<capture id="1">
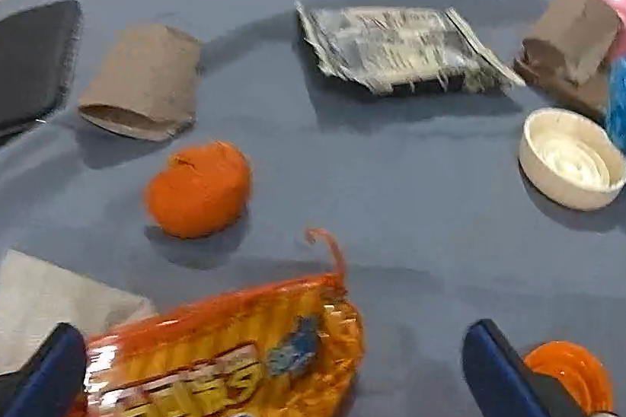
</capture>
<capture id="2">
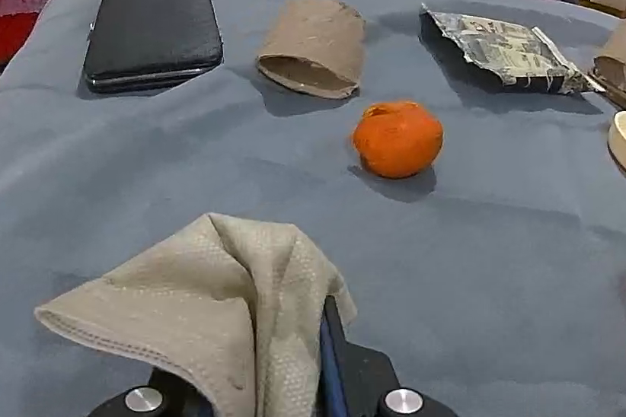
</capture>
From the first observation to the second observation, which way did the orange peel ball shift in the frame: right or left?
right

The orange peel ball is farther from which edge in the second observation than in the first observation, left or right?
left

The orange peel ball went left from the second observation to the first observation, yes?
yes

